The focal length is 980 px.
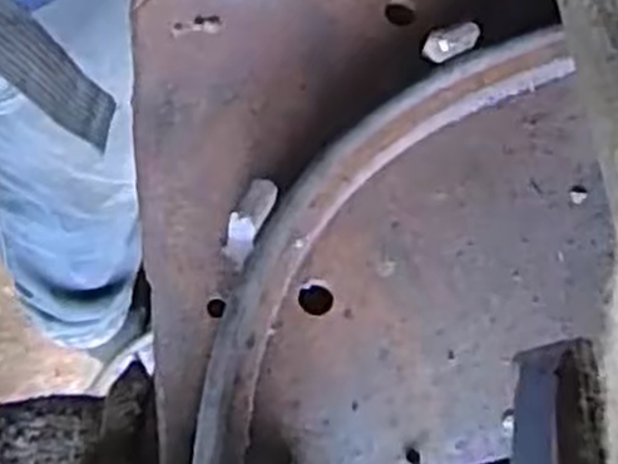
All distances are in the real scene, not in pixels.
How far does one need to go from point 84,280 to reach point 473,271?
0.740 meters

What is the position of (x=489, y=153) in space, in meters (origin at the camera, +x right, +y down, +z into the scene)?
(0.042, -0.019, 0.233)

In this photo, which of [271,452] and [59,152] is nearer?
[271,452]

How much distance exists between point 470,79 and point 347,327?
6.4 cm

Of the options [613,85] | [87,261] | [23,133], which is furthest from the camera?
[87,261]

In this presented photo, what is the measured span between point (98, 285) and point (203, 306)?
0.745 metres

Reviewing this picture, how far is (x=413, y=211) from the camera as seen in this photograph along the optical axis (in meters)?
0.225

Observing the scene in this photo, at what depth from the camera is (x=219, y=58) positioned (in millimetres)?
234

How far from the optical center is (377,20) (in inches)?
9.58

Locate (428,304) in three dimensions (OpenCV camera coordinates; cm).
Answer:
(2.6, 1.6, 21.8)

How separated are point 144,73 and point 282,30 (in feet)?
0.117

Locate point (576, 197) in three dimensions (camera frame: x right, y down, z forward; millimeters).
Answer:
(62, -8, 230)

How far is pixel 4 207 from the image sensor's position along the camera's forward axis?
2.527ft

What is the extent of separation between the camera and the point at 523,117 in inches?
9.33

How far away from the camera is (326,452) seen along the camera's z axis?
0.203 m

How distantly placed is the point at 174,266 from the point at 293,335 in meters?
0.030

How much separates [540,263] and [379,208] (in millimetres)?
38

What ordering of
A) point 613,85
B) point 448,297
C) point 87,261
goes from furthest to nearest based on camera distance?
point 87,261, point 448,297, point 613,85

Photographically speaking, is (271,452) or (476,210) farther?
(476,210)

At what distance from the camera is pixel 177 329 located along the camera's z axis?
0.687 ft

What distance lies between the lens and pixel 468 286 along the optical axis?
0.220m

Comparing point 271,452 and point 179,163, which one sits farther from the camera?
point 179,163

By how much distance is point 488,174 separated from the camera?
0.758ft
